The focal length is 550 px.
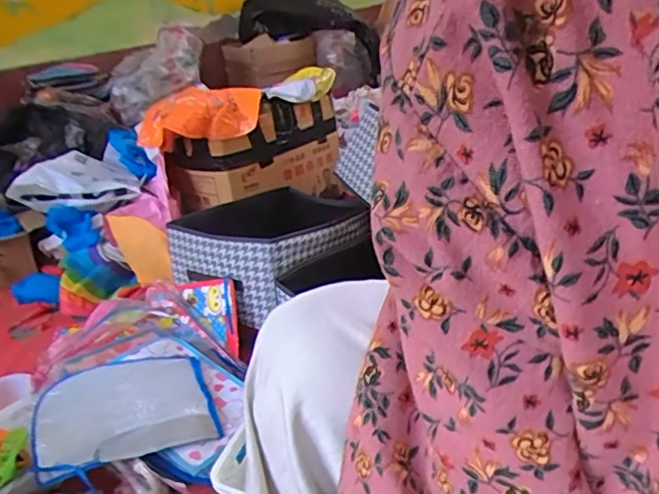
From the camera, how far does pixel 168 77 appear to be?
2.329 meters

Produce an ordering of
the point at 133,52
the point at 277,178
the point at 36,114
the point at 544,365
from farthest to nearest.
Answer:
the point at 133,52, the point at 36,114, the point at 277,178, the point at 544,365

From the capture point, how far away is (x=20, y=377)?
1.012 metres

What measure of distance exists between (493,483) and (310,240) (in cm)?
87.2

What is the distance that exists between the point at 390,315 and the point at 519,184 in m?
0.139

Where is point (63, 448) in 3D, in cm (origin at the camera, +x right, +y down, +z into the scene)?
(-37.7, 28.5, 78.0)

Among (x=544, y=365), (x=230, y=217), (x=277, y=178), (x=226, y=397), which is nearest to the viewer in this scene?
(x=544, y=365)

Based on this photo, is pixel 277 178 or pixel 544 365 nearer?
pixel 544 365

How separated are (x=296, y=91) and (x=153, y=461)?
40.80 inches

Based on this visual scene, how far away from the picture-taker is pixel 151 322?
1.099 m

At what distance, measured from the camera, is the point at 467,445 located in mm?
223

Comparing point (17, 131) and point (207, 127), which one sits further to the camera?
point (17, 131)

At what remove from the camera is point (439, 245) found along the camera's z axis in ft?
0.605

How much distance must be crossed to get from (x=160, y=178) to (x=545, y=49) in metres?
1.426

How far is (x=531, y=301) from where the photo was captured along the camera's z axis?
18.5cm

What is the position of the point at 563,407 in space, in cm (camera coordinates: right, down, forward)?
(8.7, 6.0, 20.5)

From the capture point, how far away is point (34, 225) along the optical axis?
1.500 meters

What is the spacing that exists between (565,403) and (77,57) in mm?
2673

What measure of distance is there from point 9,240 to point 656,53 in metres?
1.571

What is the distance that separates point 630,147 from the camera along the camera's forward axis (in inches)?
6.17

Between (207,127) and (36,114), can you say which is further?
(36,114)

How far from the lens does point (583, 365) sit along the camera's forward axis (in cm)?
17.8

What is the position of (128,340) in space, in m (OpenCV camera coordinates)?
(-0.374, 0.173, 1.027)
